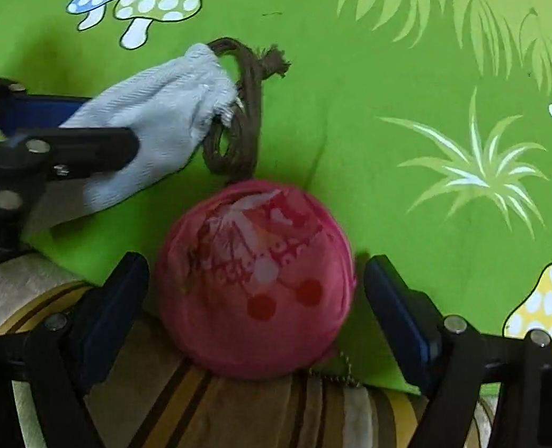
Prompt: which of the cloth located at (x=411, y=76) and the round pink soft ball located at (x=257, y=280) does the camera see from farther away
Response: the cloth

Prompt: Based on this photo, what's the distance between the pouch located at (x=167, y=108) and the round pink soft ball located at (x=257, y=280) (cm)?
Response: 7.4 cm

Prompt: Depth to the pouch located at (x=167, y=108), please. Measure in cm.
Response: 11.7 cm

